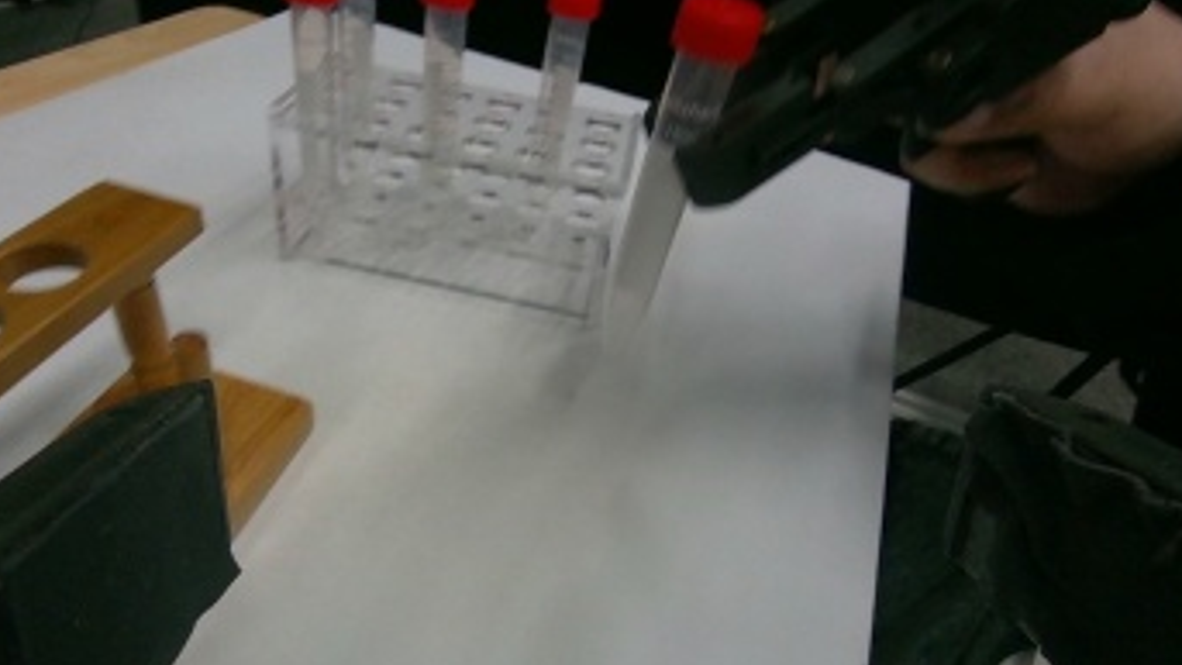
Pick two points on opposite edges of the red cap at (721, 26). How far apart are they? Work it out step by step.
Real size ≈ 2.0 cm
Endpoints: (679, 12), (757, 38)
Apparent size = √((757 - 679)² + (38 - 12)²) = 82 px
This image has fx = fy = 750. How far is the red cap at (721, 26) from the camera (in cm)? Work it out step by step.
Distance from the camera = focal length × real size / apparent size = 750 × 2.0 / 82 = 18.3 cm
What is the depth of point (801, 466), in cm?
29.8
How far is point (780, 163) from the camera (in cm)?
20.7
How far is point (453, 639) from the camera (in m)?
0.226
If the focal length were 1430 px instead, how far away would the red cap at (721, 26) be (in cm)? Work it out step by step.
Distance from the camera = focal length × real size / apparent size = 1430 × 2.0 / 82 = 34.9 cm
